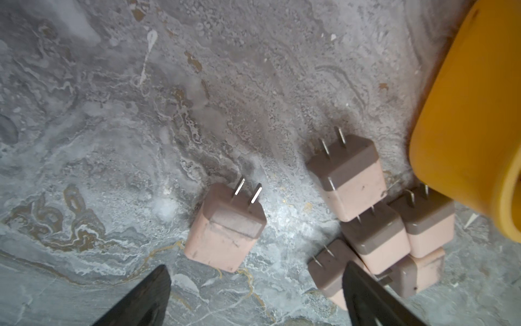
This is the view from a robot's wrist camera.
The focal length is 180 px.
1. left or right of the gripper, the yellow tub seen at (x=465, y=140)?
Right.
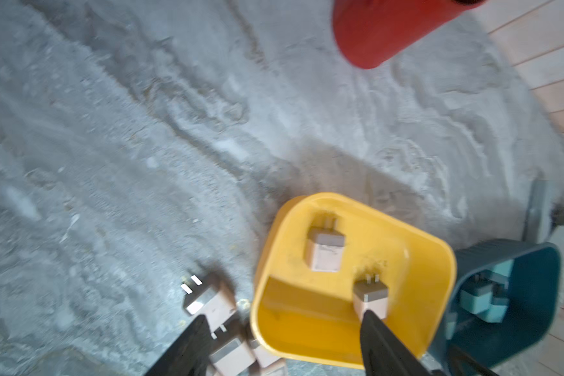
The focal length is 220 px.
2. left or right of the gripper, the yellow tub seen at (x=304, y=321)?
Right.
